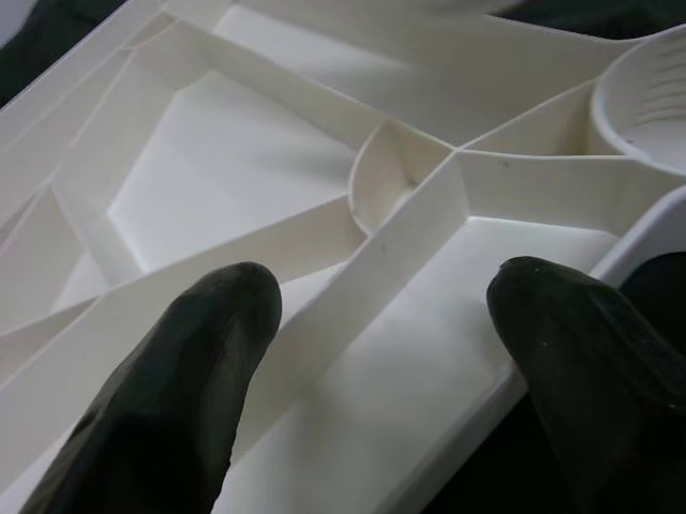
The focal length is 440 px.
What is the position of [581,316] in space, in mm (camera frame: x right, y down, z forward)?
(36, 9, 68)

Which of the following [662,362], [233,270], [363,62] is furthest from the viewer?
[363,62]

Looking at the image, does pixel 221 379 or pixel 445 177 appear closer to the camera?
pixel 221 379

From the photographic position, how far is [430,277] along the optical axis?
0.141m

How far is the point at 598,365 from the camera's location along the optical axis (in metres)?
0.063

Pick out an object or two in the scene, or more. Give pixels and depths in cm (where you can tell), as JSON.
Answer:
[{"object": "round leg socket", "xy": [644, 103], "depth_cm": 12.7}, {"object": "white tabletop", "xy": [214, 182]}, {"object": "raised ribs", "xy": [375, 268], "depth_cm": 13.4}]

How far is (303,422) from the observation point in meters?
0.127

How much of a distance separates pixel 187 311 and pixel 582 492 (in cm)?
6.9

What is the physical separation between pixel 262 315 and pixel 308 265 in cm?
7.2

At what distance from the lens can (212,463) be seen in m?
0.066

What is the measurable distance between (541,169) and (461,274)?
0.127 feet

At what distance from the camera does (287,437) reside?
4.96 inches

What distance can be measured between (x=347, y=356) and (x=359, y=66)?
0.489ft

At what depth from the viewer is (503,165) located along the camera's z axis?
13.2 centimetres

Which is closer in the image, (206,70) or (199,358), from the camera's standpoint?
(199,358)

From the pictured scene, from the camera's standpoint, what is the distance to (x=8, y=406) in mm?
144

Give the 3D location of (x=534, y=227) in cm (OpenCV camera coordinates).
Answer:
(5.8, -1.0, 13.6)

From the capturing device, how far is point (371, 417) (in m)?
0.122
